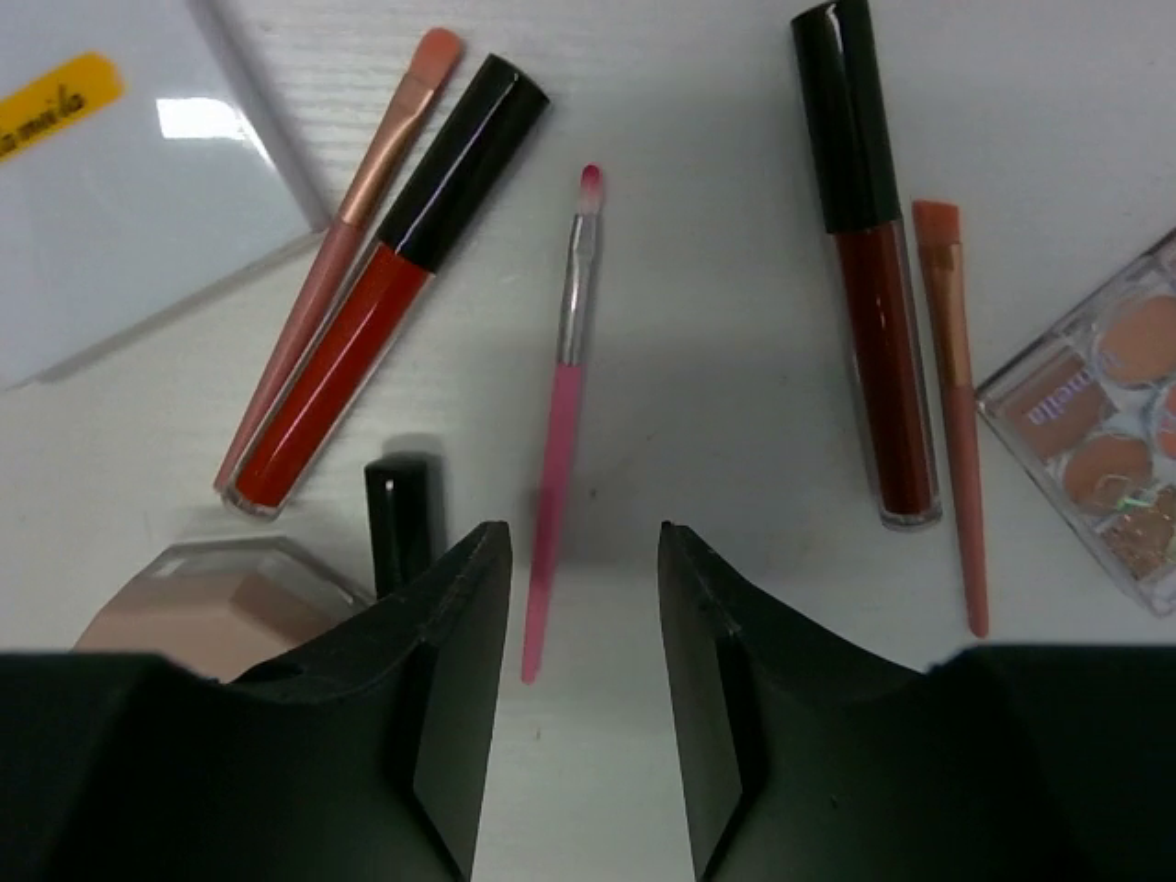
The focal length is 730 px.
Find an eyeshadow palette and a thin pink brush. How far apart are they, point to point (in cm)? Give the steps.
Eyeshadow palette: pixel (1085, 405), depth ~ 15.1 cm
Thin pink brush: pixel (581, 247), depth ~ 14.2 cm
Gap across the image ~ 11.0 cm
Depth gap = 15.1 - 14.2 = 0.9 cm
Total distance = sqrt(gap across the image**2 + depth gap**2) = sqrt(11.0**2 + 0.9**2) = 11.0 cm
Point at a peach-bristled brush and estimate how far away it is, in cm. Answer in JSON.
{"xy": [938, 219], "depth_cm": 14.0}
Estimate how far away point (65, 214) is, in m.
0.13
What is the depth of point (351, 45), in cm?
13.1
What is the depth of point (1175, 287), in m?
0.14
